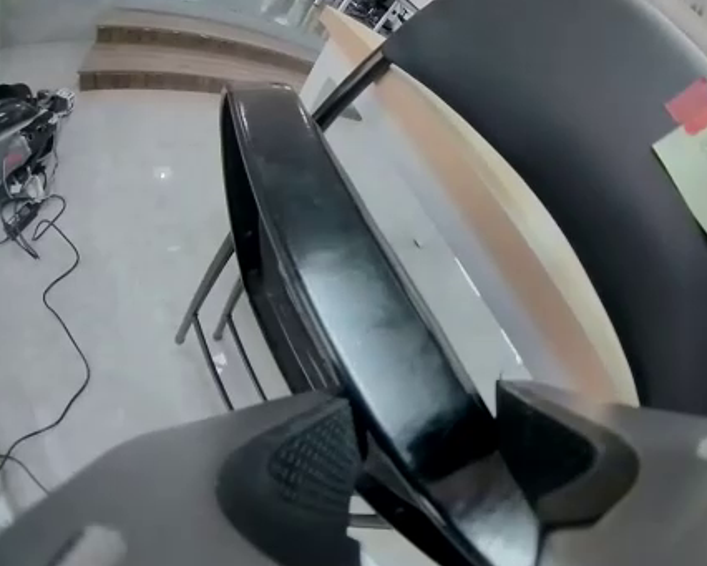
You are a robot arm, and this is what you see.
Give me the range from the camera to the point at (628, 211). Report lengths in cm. 9.2
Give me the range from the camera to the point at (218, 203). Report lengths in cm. 89.4
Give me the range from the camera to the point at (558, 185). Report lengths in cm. 12.0
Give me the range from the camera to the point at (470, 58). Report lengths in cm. 13.2
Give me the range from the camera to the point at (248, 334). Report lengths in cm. 75.6
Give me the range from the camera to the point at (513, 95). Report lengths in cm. 12.1
